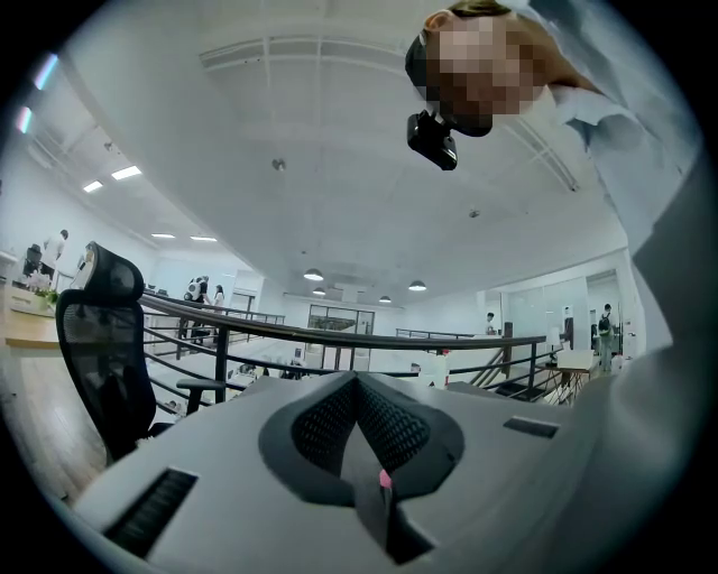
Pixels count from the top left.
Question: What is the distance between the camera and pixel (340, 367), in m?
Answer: roughly 7.939 meters

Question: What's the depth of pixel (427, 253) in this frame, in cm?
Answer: roughly 489.1 centimeters

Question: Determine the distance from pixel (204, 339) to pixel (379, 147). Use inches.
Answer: roughly 189.1 inches

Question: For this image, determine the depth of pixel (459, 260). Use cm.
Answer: roughly 421.9 centimeters

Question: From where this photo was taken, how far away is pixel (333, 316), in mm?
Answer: roughly 7282 millimeters

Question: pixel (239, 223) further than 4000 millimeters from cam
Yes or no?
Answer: no

